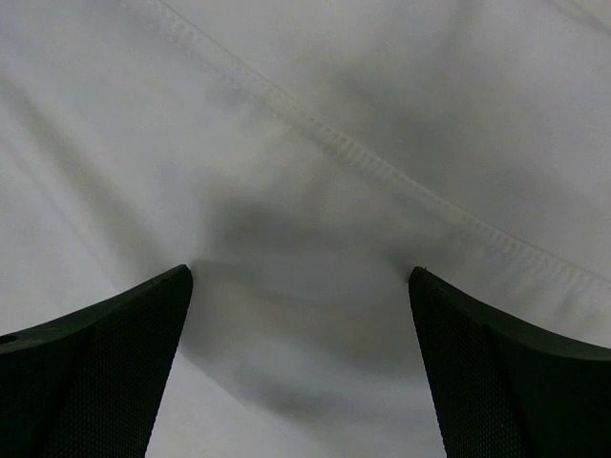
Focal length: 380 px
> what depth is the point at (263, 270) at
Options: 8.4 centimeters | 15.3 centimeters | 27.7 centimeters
15.3 centimeters
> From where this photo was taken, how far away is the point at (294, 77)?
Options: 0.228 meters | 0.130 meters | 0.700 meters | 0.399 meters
0.130 meters
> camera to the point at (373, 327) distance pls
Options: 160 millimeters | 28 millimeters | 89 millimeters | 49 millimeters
160 millimeters
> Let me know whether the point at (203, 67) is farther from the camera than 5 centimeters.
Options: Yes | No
Yes
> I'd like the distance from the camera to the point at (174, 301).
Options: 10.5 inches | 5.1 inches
5.1 inches
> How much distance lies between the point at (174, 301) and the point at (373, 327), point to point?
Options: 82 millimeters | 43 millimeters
82 millimeters
